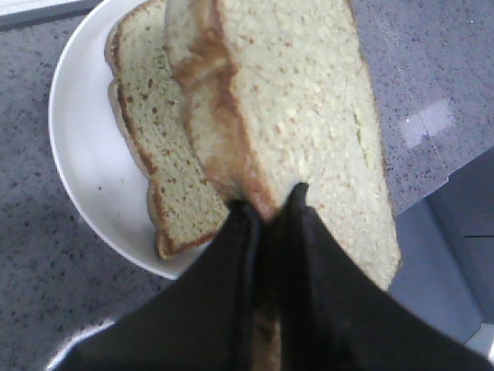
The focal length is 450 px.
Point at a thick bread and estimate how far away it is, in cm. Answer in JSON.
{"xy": [188, 210], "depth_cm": 23.6}
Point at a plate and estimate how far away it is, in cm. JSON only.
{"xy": [104, 181], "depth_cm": 24.1}
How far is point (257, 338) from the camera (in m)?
0.112
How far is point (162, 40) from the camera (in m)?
0.234
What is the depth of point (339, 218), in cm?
15.0
